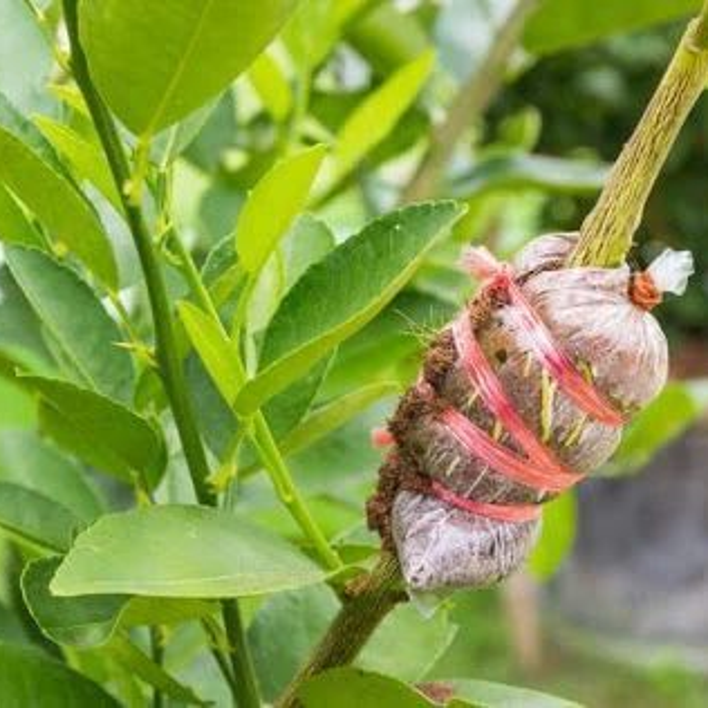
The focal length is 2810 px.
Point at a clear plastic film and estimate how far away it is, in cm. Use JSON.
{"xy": [516, 411], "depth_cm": 76.2}
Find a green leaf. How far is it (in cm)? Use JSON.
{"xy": [182, 556], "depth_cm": 75.5}
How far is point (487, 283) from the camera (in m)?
0.78
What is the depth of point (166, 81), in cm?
75.4
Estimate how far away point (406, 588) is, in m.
0.77
